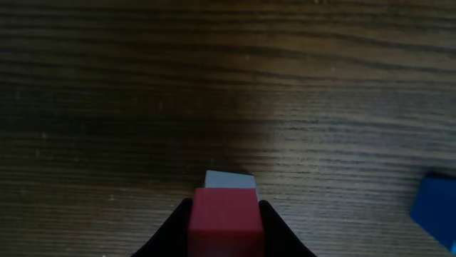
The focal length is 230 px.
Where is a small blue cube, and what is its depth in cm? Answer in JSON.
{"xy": [435, 210], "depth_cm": 11.7}
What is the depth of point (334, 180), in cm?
12.7
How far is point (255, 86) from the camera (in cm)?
11.5
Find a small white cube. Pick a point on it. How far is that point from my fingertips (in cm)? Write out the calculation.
Where the fingertips would meet: at (223, 214), depth ≈ 9.6 cm
Small white cube: at (229, 180), depth ≈ 12.1 cm
Forward = object depth - fingertip depth = 12.1 - 9.6 = 2.5 cm
Right of the fingertips ≈ 0.3 cm
Down from the fingertips ≈ -0.9 cm
Total distance = sqrt(forward^2 + right^2 + down^2) = sqrt(2.5^2 + 0.3^2 + (-0.9)^2) = 2.7 cm
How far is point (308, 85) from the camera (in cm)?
11.4
